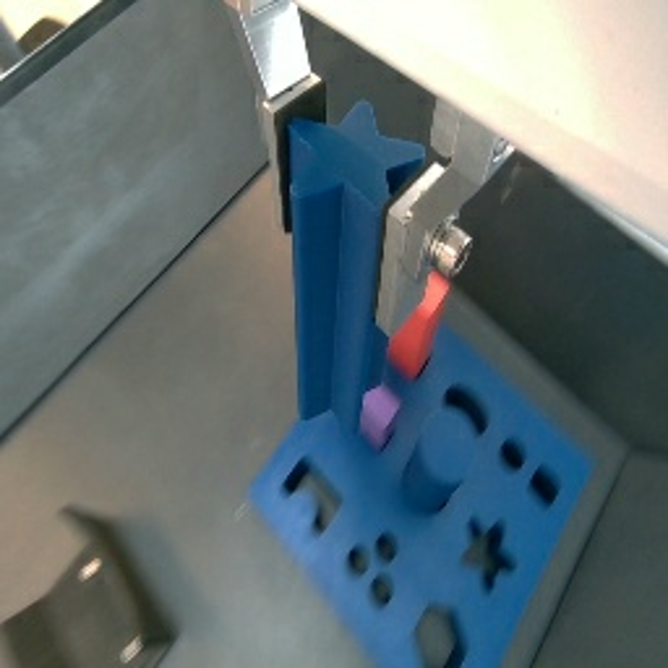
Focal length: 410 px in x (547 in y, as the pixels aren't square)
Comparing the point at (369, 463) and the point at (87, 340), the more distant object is the point at (87, 340).
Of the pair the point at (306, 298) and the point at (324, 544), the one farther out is the point at (324, 544).
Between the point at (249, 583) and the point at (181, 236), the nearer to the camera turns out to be the point at (249, 583).
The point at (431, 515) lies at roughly 36.5 cm from the camera.
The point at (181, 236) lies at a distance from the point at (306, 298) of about 44.5 cm.
